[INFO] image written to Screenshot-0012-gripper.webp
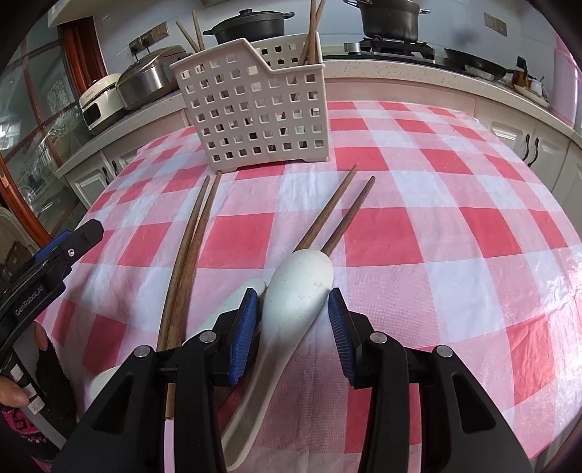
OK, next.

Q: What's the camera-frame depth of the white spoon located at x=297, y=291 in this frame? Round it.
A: It's about 0.11 m away.
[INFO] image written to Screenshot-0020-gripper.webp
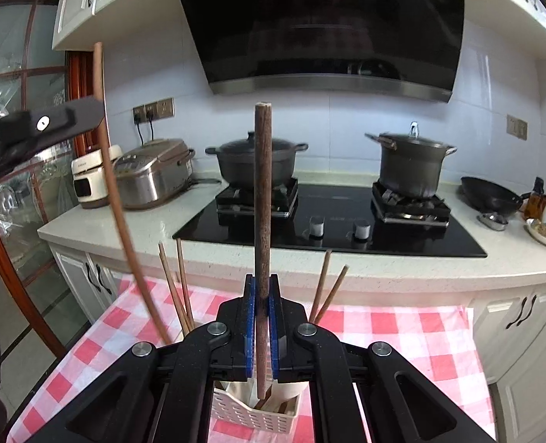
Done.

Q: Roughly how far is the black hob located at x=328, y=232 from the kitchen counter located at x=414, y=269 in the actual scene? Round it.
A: The distance is about 0.22 m.
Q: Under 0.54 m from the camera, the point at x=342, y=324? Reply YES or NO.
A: YES
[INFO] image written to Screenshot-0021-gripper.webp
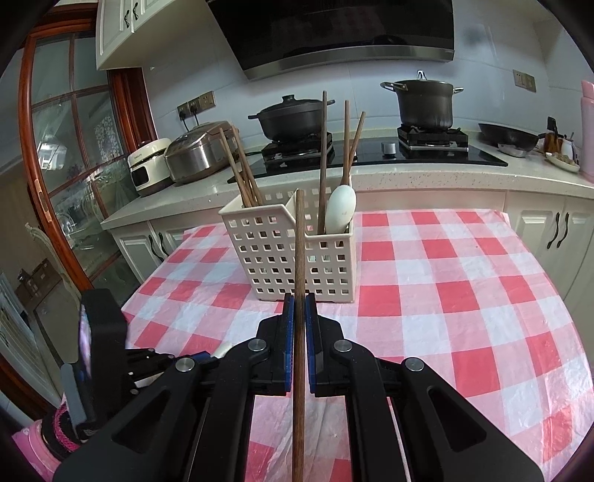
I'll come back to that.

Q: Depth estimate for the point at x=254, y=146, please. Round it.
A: It's 1.06 m away.
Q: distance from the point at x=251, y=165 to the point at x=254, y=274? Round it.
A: I'd say 0.55 m.
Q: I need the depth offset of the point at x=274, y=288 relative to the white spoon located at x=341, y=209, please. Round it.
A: Around 0.05 m deeper.
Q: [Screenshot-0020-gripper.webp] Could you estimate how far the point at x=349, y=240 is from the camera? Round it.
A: 0.51 m from the camera.
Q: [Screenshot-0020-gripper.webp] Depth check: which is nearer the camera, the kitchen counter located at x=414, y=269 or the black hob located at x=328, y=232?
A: The kitchen counter sits closer.
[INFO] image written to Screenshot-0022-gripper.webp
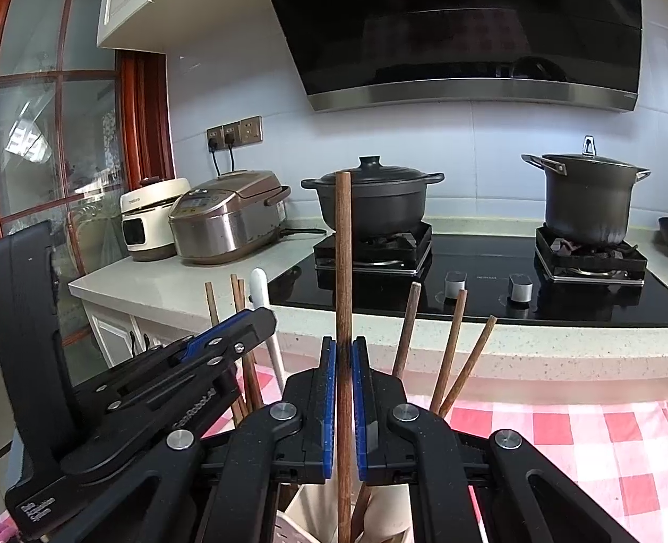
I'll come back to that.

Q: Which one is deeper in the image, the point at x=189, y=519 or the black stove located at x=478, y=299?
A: The more distant is the black stove located at x=478, y=299.
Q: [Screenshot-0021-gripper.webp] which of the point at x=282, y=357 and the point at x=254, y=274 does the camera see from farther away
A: The point at x=254, y=274 is deeper.
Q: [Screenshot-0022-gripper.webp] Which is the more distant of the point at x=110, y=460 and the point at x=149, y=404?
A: I think the point at x=149, y=404.
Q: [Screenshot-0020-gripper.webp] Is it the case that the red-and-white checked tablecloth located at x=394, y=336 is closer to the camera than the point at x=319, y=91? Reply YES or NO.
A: YES
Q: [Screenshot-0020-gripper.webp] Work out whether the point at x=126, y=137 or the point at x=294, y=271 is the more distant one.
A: The point at x=126, y=137 is further away.
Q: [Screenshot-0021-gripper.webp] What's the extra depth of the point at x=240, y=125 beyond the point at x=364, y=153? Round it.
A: That's about 0.42 m.
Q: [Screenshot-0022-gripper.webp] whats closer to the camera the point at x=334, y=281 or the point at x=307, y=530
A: The point at x=307, y=530 sits closer.
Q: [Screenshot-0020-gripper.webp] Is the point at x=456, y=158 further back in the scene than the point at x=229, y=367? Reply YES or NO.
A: YES
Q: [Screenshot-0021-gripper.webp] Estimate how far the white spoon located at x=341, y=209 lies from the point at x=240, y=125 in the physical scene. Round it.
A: Best guess: 1.00 m.
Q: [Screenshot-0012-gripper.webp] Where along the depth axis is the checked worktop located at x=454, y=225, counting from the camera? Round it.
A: That's 0.15 m.
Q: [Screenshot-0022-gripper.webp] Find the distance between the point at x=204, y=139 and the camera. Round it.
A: I'd say 1.12 m.
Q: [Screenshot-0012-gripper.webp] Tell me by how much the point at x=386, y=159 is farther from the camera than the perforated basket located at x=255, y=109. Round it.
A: The point at x=386, y=159 is 0.03 m farther back.
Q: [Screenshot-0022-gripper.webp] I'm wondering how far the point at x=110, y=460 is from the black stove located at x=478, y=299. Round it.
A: It's about 0.49 m.
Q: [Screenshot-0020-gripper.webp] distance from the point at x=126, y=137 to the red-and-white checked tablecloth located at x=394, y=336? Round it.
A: It's about 1.37 m.
